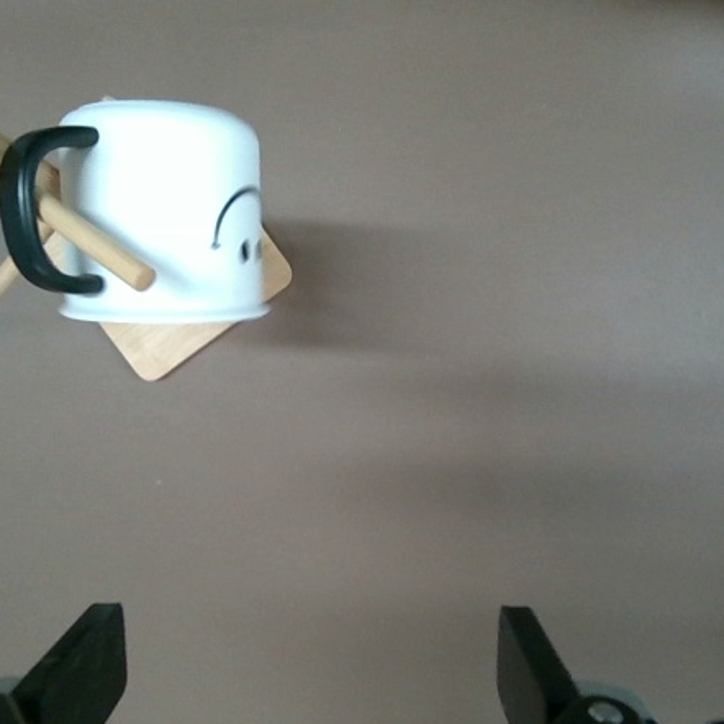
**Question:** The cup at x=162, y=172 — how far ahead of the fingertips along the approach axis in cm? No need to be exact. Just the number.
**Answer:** 9

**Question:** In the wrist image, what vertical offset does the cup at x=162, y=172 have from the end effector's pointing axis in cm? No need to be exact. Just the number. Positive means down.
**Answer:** -14

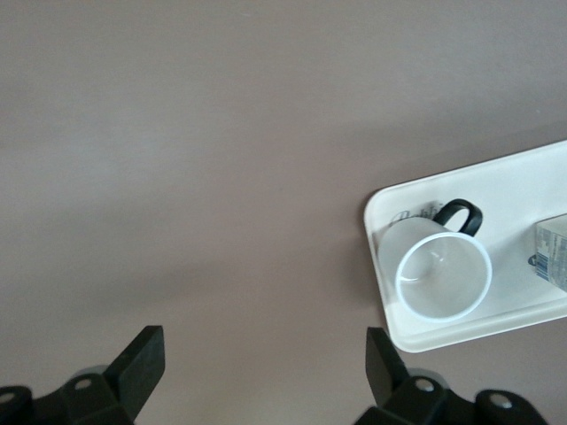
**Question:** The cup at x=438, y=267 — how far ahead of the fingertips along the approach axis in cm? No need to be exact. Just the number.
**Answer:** 26

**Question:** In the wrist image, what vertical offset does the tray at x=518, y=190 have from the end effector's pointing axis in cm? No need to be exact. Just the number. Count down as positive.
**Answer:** -7

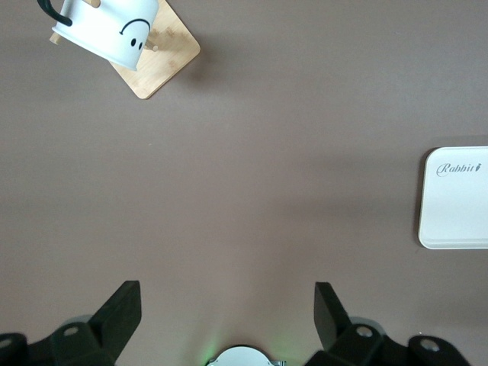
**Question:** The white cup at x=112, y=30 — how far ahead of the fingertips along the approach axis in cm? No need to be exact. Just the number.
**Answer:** 15

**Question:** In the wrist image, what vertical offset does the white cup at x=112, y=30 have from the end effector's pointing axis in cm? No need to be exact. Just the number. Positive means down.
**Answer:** -21

